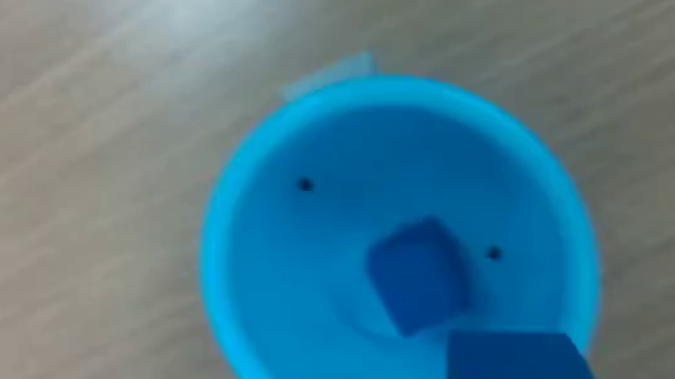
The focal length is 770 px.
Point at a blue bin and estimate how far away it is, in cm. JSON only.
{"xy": [369, 157], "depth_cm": 26.0}
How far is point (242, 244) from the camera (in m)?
0.214
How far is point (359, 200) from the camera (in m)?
0.264
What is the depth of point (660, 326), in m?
0.268
